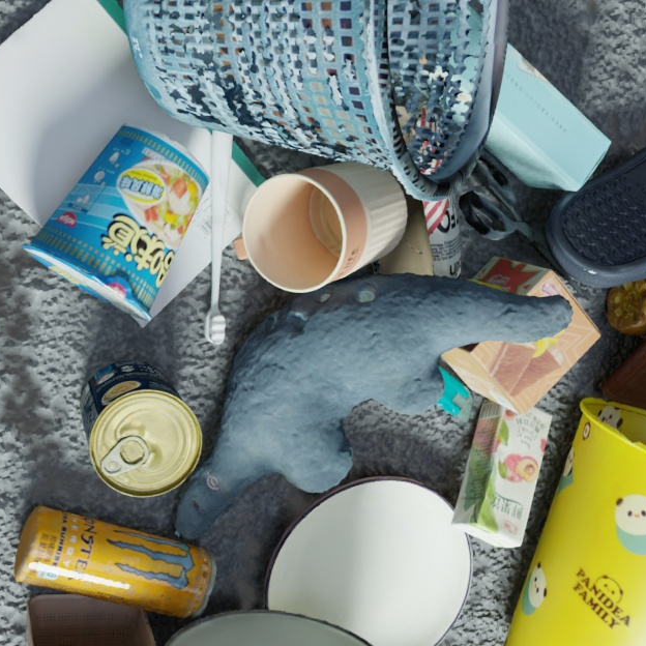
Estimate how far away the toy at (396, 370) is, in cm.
72.4
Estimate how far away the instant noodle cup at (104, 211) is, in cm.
65.2
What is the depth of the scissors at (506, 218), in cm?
79.2
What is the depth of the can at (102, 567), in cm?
73.5
